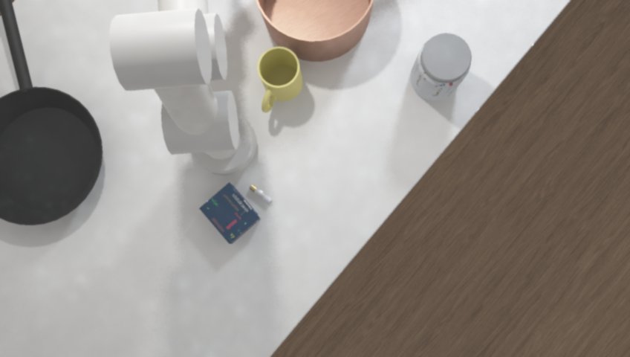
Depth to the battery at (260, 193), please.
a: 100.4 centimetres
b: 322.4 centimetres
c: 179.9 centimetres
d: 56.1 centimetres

a

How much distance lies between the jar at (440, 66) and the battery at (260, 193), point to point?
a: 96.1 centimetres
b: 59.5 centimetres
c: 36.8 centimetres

c

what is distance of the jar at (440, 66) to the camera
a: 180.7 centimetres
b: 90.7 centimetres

b

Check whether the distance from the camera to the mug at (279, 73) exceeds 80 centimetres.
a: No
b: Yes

b

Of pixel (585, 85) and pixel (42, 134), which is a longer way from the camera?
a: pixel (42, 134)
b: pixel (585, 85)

b

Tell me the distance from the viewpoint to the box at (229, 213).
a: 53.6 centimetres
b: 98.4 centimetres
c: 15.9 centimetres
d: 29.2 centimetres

b

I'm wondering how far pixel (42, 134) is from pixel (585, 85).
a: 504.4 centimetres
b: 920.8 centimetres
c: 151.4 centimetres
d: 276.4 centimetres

c

